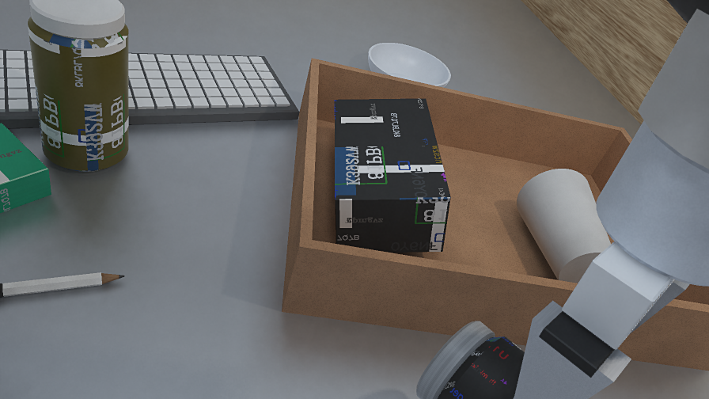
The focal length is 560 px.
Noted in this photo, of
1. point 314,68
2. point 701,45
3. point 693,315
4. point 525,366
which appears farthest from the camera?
point 314,68

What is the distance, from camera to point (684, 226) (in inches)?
7.97

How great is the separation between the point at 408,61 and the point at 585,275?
2.135ft

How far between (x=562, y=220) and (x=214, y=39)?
1.678ft

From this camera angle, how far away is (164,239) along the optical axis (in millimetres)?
471

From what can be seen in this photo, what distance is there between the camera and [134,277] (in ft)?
1.42

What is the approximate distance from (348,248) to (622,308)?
224 millimetres

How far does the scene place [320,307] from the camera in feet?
1.45

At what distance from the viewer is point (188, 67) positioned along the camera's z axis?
2.158ft

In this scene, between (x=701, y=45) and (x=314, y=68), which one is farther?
(x=314, y=68)

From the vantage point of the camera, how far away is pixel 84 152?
0.49 m

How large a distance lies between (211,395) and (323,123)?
37.1cm

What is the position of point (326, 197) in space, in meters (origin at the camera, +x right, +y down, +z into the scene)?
(-0.028, -0.002, 0.563)

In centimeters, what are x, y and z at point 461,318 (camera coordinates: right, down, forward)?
(8.8, 9.8, 45.7)

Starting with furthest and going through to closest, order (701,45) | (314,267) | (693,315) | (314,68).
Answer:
(314,68)
(693,315)
(314,267)
(701,45)

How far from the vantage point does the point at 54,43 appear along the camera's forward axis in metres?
0.42

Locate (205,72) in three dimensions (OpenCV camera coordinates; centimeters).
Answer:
(-17.6, -15.0, 65.9)

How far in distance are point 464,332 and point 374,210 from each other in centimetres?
16.2

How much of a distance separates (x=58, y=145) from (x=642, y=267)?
1.505ft

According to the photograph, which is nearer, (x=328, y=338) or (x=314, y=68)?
(x=328, y=338)

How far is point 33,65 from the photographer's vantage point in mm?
449

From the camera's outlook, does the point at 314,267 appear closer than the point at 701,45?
No

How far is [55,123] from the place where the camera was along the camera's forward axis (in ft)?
1.54
